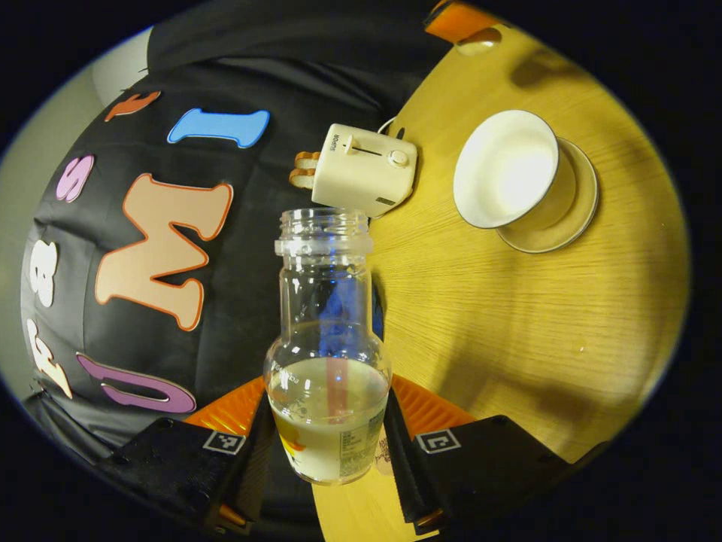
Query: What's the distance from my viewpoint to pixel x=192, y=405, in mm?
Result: 380 mm
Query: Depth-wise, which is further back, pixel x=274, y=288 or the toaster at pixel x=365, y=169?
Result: pixel x=274, y=288
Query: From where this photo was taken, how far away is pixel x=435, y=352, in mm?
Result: 213 mm
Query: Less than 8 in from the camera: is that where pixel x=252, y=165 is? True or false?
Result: false
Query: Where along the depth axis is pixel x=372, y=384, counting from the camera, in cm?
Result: 9.3 cm
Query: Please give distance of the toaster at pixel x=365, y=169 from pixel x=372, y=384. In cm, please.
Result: 31.9 cm
